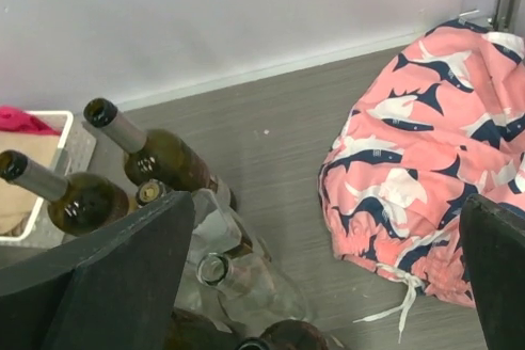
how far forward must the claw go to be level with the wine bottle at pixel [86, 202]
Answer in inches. about 7.8in
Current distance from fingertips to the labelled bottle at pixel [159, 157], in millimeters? about 408mm
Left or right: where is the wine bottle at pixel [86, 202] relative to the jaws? left
